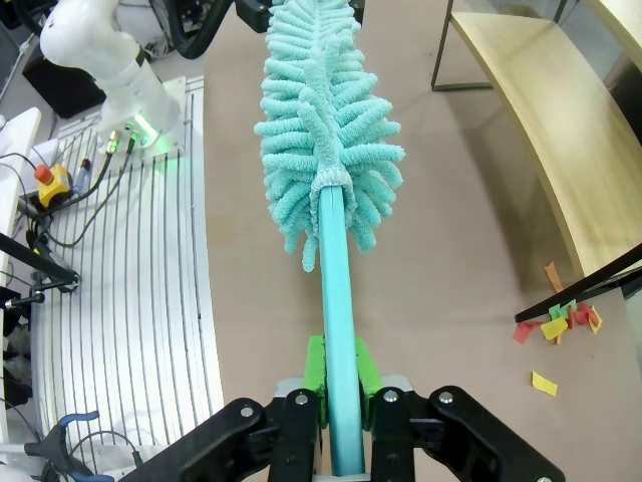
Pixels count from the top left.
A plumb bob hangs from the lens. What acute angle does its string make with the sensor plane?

approximately 68°

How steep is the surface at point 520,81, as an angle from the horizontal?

approximately 1°

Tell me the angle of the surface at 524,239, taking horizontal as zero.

approximately 0°

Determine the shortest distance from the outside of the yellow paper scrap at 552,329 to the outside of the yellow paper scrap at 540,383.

approximately 4.7 cm

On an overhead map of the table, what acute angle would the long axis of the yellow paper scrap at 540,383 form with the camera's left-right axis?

approximately 33°

